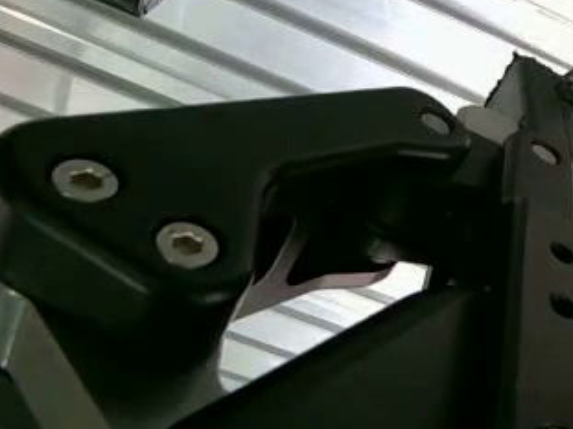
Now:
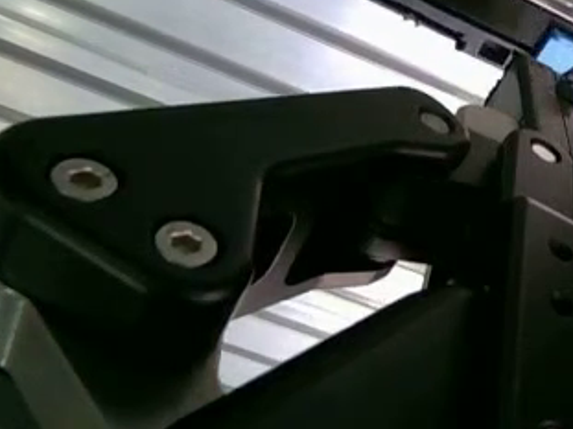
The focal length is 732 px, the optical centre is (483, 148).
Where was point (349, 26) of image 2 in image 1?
hidden
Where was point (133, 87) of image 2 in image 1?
hidden
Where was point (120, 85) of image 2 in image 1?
hidden
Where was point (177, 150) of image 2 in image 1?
on the gripper
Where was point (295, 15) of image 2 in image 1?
hidden
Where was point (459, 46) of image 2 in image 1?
out of view
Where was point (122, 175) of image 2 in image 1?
on the gripper
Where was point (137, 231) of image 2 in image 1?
on the gripper
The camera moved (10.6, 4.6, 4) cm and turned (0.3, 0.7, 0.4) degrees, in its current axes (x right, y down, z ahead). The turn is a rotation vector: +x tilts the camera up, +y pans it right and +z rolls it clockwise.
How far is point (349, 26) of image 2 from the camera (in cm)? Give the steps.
Same point in image 1: hidden, so can't triangulate
Depth by eye ≈ 35.8 cm
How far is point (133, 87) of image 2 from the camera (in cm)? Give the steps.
Same point in image 1: hidden, so can't triangulate
Depth by eye ≈ 37.8 cm
